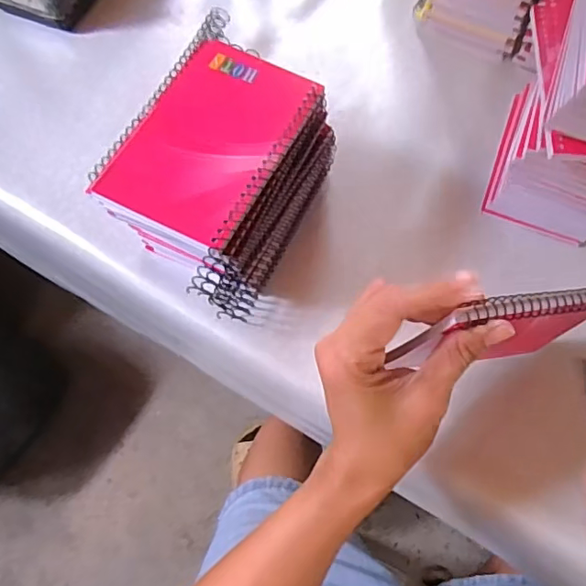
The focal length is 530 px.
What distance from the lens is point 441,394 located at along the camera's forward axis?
0.256m

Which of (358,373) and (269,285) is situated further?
(269,285)

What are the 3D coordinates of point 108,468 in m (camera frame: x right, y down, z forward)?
(-0.355, 0.346, 1.095)

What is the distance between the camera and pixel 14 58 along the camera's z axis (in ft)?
1.576

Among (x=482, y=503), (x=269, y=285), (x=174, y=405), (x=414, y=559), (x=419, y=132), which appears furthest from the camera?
(x=174, y=405)

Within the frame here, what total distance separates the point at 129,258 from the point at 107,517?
0.829 meters

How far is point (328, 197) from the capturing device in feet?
1.380

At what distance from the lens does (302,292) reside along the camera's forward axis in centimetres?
39.3

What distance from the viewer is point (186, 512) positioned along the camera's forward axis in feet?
3.557

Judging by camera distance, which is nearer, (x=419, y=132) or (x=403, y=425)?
(x=403, y=425)

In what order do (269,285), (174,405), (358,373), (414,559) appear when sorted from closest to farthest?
(358,373), (269,285), (414,559), (174,405)

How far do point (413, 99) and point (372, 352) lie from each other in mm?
294

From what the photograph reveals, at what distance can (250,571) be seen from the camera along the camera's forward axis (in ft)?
0.944

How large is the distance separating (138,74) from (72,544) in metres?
0.910

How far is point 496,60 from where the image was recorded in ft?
1.553

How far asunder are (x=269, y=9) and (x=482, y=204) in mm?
269

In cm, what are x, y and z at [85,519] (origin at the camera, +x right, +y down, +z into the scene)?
(-38.4, 42.9, 105.5)

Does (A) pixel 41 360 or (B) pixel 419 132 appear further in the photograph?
(A) pixel 41 360

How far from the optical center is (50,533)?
3.432ft

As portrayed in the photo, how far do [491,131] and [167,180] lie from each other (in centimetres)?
28.3

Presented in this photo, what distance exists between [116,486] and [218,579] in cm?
86.9

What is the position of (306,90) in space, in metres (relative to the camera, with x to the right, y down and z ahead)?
(0.011, -0.126, 0.331)

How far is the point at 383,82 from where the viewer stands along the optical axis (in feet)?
1.513
